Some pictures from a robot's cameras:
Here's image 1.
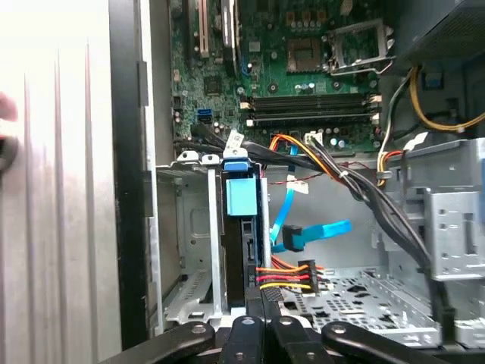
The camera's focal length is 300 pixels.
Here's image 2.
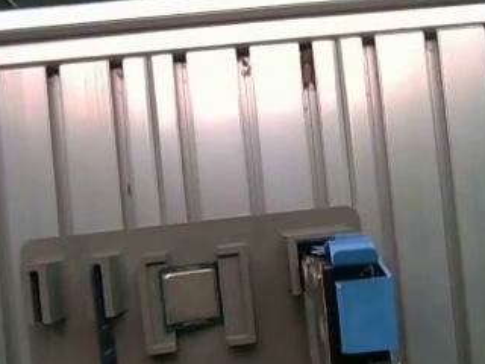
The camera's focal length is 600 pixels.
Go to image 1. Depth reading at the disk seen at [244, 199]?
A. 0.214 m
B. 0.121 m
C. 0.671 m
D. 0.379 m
A
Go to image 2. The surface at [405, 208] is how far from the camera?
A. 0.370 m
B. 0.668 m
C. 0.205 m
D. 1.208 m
A
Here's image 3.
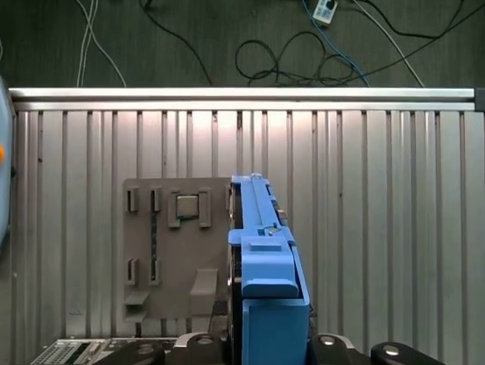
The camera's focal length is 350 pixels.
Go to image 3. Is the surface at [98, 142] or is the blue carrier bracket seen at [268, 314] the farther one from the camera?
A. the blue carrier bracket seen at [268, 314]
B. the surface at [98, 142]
B
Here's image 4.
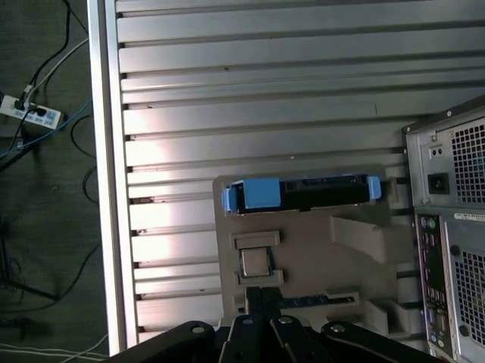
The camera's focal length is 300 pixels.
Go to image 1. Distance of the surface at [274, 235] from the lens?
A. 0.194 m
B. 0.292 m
B
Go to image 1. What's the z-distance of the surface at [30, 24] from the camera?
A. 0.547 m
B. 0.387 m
B
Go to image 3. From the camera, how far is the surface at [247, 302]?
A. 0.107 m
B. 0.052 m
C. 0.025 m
A
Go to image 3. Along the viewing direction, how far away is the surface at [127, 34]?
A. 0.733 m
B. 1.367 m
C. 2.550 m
B
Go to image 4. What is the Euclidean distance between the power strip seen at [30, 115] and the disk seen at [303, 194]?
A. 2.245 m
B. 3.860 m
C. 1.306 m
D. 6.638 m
C
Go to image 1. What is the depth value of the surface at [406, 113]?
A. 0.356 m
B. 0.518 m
A
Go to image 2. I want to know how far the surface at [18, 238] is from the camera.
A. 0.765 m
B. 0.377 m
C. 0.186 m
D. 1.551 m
B
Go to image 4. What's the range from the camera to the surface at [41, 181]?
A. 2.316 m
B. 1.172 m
B
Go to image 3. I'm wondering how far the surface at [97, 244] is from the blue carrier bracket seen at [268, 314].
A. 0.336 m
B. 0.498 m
B
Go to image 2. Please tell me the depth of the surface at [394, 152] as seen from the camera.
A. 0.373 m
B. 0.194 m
A
